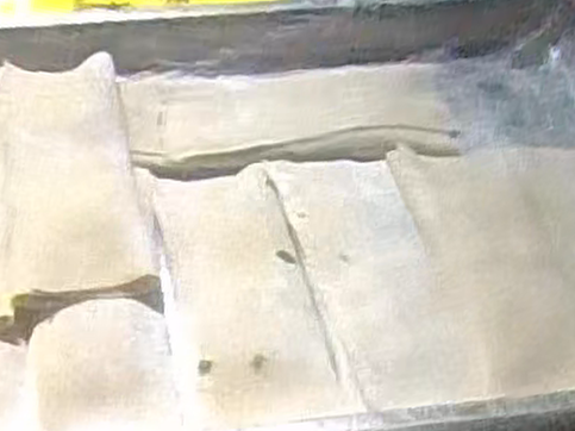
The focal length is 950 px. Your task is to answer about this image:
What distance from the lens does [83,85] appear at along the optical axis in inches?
28.50

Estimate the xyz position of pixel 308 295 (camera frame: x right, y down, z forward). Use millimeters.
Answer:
(14, 52, 616)

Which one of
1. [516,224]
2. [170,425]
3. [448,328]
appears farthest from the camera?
[516,224]

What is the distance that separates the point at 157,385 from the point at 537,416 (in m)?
0.223

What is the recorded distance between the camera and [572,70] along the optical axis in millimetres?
761

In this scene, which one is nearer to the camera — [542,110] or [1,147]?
[1,147]

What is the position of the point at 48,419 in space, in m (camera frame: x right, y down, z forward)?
(-0.140, 0.119, 0.550)

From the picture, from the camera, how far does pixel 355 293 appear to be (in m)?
0.617

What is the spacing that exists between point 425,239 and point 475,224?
41mm

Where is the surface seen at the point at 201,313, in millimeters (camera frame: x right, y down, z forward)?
(-55, 63, 607)

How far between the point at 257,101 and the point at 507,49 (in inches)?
8.92

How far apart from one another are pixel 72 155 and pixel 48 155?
1.6cm

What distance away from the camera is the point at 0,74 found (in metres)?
0.735

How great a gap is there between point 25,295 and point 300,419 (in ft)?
0.611

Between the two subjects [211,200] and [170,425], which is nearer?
[170,425]

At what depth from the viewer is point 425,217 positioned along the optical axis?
668mm

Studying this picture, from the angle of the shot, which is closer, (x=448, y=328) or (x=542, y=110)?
(x=448, y=328)

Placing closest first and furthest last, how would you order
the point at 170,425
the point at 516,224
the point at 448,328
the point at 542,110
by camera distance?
the point at 170,425 → the point at 448,328 → the point at 516,224 → the point at 542,110

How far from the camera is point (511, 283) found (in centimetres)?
62.8

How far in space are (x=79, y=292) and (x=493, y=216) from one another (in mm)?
295

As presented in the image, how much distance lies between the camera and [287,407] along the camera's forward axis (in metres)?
0.543

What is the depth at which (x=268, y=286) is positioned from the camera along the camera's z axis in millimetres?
620

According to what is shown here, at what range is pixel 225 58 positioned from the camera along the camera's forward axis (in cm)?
79.4
